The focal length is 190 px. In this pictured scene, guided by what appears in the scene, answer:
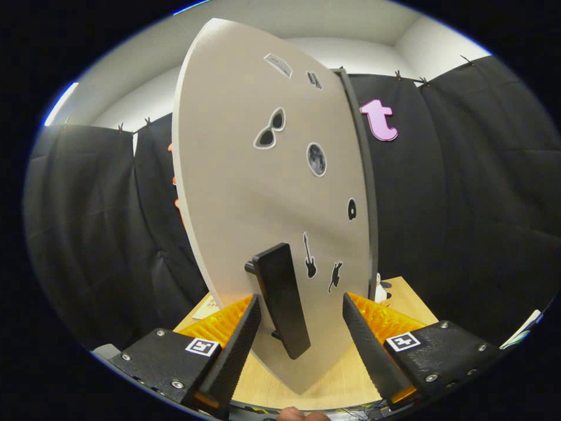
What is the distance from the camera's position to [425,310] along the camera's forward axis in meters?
0.48

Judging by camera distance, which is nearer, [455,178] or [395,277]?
[455,178]

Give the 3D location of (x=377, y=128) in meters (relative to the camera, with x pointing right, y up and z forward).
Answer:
(0.474, 0.481, 0.787)

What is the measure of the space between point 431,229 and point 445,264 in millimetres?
291

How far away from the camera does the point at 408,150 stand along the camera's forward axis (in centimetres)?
76.4

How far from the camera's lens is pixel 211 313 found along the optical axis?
61.5 centimetres

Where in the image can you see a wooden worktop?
[338, 383]

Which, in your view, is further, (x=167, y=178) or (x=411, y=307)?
(x=167, y=178)

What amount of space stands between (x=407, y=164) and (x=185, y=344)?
3.429ft

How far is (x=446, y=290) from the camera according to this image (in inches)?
28.73

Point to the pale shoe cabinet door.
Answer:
(268, 193)

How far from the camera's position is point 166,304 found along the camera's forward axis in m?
0.89

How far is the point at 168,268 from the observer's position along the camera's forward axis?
97.0 centimetres

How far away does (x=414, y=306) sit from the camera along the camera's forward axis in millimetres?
539

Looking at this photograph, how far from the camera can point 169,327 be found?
32.87 inches

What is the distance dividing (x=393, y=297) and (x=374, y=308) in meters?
0.77

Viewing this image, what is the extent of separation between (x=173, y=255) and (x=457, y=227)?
1.63m

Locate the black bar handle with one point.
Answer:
[281, 298]

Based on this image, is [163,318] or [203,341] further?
[163,318]

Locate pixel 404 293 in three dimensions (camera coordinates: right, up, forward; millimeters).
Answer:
(545, -422, 646)
